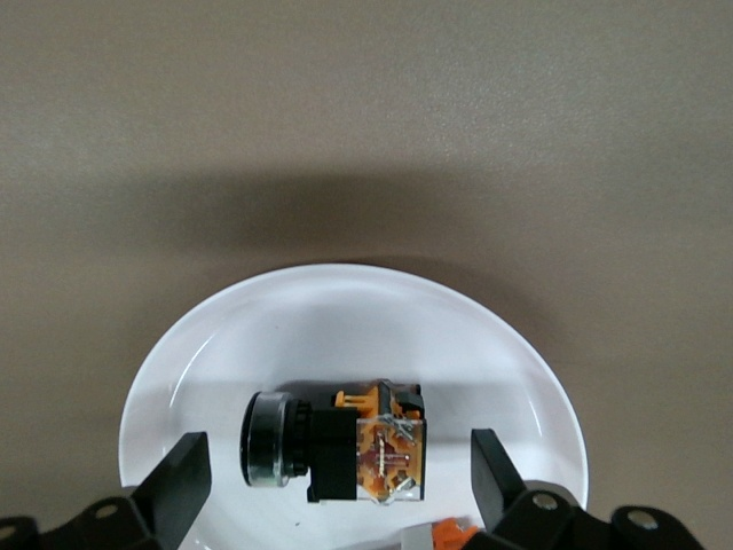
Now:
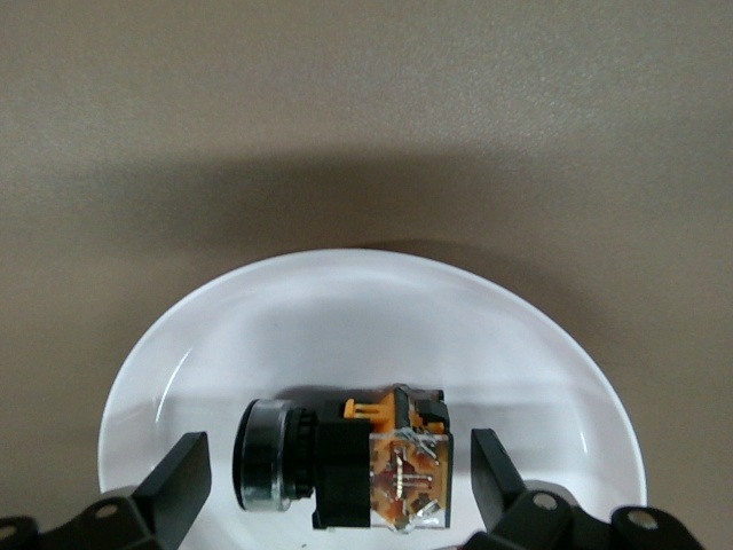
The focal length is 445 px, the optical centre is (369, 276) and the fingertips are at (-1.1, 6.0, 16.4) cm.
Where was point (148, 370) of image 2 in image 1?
[164, 366]
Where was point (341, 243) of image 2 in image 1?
[335, 258]
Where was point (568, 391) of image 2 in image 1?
[524, 383]
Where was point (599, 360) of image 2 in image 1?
[551, 360]
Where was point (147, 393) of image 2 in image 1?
[162, 386]
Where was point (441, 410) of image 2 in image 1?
[417, 401]
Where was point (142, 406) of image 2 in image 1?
[158, 397]
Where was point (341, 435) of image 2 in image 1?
[332, 421]
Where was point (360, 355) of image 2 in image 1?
[349, 353]
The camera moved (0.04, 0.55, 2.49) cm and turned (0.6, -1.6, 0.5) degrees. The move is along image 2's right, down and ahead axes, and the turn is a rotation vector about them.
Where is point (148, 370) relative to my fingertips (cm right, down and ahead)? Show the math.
Match in image 1: (164, 366)
Lens distortion: small
With the camera's turn undone = (164, 366) rotated by (-0.6, 1.6, -0.5) degrees = (179, 371)
Disparity in x = 179 - 148 = 31 px
Pixels from centre = 179 - 369 = -190 px
Depth = (focal length * move right - pixels from centre * move ahead) / disparity = (445 * 0.04 - (-190) * 2.49) / 31 = (17.8 - (-473.1)) / 31 = 490.9 / 31 = 15.8 cm
Right of the camera = (x - centre x) * depth / focal length = (148 - 369) * 15.8 / 445 = -7.8 cm
Down from the camera = (y - centre y) * depth / focal length = (370 - 276) * 15.8 / 445 = 3.3 cm
Offset = (right, down, depth) - fingertips = (-7.8, 3.3, 15.8) - (-1.1, 6.0, 16.4) = (-6.7, -2.7, -0.6) cm
Between the fingers? no
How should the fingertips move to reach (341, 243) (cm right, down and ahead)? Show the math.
Match in image 1: (335, 258)
Lens distortion: small
With the camera's turn undone = (335, 258) rotated by (-0.6, 1.6, -0.5) degrees = (347, 263)
Disparity in y = 263 - 243 = 20 px
Pixels from centre = 263 - 276 = -13 px
Depth = (focal length * move down - pixels from centre * move ahead) / disparity = (445 * 0.55 - (-13) * 2.49) / 20 = (244.75 - (-32.37)) / 20 = 277.12 / 20 = 13.9 cm
Right of the camera = (x - centre x) * depth / focal length = (341 - 369) * 13.9 / 445 = -0.9 cm
Down from the camera = (y - centre y) * depth / focal length = (243 - 276) * 13.9 / 445 = -1.0 cm
Offset = (right, down, depth) - fingertips = (-0.9, -1.0, 13.9) - (-1.1, 6.0, 16.4) = (0.2, -7.0, -2.5) cm
Between the fingers? no
